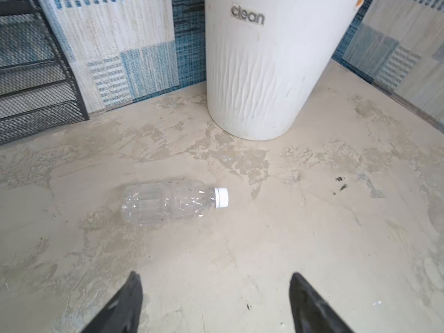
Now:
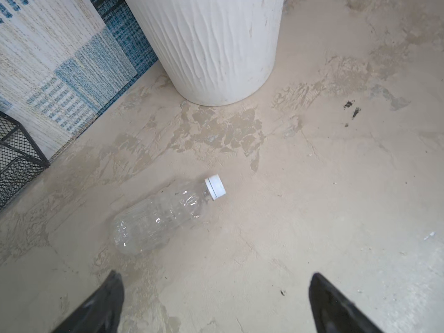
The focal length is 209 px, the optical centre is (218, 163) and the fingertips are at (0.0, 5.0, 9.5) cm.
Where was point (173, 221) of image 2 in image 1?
[178, 211]
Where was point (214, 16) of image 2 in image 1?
[269, 71]
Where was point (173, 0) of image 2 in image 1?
[246, 48]
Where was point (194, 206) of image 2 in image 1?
[200, 207]
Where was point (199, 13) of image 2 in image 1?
[259, 64]
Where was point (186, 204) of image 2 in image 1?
[194, 202]
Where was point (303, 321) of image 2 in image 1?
out of view
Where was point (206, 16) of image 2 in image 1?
[263, 69]
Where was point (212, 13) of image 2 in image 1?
[268, 68]
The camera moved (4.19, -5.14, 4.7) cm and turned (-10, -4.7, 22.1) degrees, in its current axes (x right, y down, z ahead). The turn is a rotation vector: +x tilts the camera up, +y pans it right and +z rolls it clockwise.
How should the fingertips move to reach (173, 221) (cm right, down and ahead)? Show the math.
Match in image 1: (178, 211)
Lens distortion: small
With the camera's turn undone = (178, 211) rotated by (10, 4.7, -22.1) degrees = (209, 182)
Parallax in y = 182 − 221 = -39 px
Pixels from centre = 182 − 163 = 19 px
Depth = (focal length × move down − pixels from centre × move ahead) / parallax = (209 × (-5.14) − 19 × 4.7) / (-39) = (-1074.26 − 89.3) / (-39) = -1163.56 / (-39) = 29.8 cm
Right of the camera ≈ -6.4 cm
Down from the camera ≈ 7.6 cm
Offset = (right, down, depth) − fingertips = (-6.4, 7.6, 29.8) − (0.0, 5.0, 9.5) = (-6.4, 2.6, 20.3) cm
Would closing now pinch that exact spot? no
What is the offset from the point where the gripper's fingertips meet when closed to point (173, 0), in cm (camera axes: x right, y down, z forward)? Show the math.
Match in image 1: (246, 48)
Lens distortion: small, but non-square pixels can throw off triangulation
Depth ≈ 23.4 cm
Right of the camera ≈ -4.9 cm
Down from the camera ≈ -17.1 cm
Offset = (right, down, depth) − fingertips = (-4.9, -17.1, 23.4) − (0.0, 5.0, 9.5) = (-4.9, -22.1, 13.9) cm
Would closing now pinch that exact spot? no
